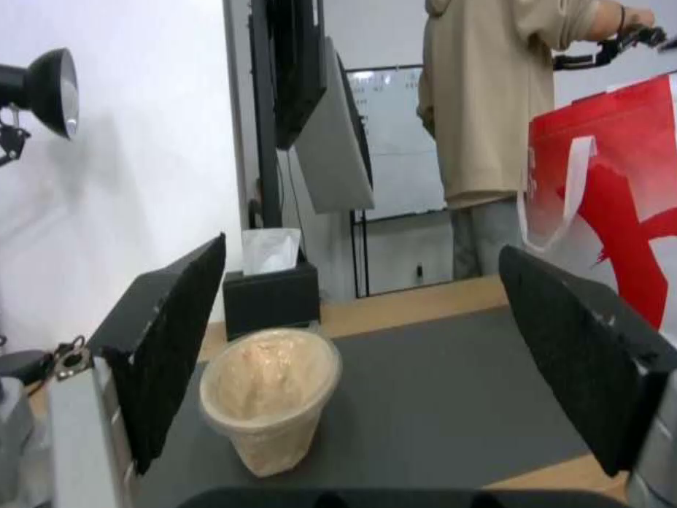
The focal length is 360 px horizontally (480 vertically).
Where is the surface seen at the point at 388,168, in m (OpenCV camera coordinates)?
(0.438, -0.562, 3.117)

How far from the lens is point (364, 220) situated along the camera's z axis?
2460mm

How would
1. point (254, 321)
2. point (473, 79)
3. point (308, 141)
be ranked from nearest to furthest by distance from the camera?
point (254, 321)
point (473, 79)
point (308, 141)

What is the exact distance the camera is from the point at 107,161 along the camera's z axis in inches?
32.37

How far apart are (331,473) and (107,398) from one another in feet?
1.060

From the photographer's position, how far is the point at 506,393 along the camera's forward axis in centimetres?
45.2

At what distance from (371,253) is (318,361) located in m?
2.839

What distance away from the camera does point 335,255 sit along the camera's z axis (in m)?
3.299

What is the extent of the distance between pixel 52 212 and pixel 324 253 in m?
2.533

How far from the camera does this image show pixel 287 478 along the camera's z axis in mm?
357

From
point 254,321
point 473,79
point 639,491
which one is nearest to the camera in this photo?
point 639,491

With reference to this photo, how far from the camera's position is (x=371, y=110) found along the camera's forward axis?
9.974 feet

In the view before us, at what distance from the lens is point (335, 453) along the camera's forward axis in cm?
38.3

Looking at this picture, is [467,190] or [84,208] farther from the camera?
[467,190]

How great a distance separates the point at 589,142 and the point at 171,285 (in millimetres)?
594

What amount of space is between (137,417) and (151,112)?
2.938ft

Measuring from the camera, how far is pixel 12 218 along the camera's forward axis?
79.8 cm

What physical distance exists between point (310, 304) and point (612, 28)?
1.122 metres

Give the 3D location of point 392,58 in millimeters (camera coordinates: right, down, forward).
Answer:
(484, -1320, 3206)

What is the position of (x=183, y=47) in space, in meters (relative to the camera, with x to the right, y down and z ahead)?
(-0.365, -0.366, 0.828)

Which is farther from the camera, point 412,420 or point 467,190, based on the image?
point 467,190

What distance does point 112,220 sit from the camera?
32.84 inches

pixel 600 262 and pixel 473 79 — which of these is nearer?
pixel 600 262
